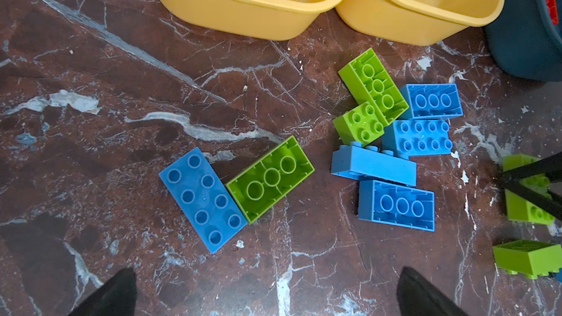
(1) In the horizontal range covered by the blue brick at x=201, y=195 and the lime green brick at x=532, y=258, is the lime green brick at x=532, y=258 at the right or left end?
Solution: Right.
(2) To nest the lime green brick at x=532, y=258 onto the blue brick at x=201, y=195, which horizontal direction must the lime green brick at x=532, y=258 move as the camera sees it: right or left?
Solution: Left.
